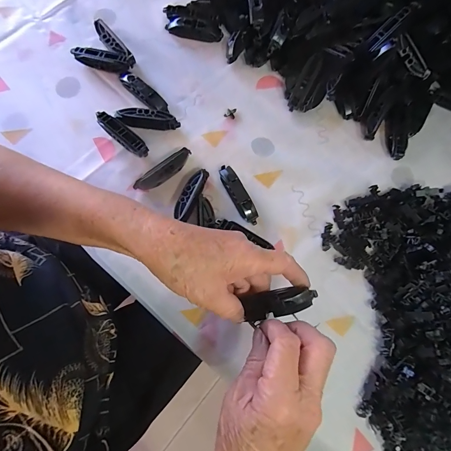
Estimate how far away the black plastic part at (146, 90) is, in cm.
39.8
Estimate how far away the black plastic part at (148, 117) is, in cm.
39.0
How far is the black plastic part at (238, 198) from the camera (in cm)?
37.2
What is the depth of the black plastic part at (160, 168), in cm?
37.2
